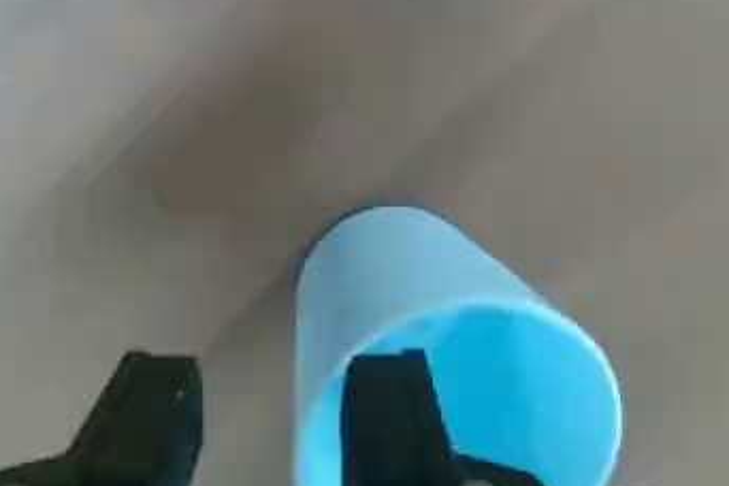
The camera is 23.3 cm above the tabletop.
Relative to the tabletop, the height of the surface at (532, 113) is 0.0 cm.
